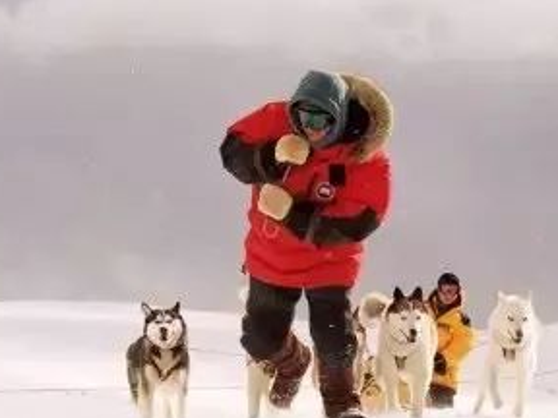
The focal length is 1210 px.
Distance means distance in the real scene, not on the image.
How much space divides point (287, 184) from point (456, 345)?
341 cm

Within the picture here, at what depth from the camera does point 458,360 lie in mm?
10533

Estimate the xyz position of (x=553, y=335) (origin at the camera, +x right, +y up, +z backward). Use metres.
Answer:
(6.03, -2.79, -26.46)

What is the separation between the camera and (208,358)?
20894mm

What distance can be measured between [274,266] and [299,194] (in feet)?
1.78

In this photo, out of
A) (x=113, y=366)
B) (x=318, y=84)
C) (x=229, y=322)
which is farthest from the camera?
(x=229, y=322)

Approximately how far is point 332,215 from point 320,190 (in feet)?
0.62

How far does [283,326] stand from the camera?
318 inches

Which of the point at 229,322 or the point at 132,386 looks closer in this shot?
the point at 132,386

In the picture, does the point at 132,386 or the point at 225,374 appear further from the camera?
the point at 225,374

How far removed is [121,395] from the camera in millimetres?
15019

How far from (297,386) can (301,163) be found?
178 cm

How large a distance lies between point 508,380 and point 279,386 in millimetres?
2536

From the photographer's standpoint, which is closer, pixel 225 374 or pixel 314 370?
pixel 314 370

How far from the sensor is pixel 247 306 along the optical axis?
8.18 meters

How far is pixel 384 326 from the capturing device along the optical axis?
28.5 feet

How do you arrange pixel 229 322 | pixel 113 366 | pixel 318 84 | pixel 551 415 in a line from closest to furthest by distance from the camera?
pixel 318 84
pixel 551 415
pixel 113 366
pixel 229 322

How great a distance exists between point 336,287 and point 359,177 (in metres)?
0.78

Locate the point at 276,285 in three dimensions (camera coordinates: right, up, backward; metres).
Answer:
(-0.02, -0.51, -8.00)

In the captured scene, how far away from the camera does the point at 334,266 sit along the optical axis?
7975 millimetres

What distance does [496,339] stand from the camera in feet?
30.8

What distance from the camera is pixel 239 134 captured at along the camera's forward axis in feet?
25.8

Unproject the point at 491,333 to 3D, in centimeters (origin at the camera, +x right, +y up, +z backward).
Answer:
(167, -98, -946)
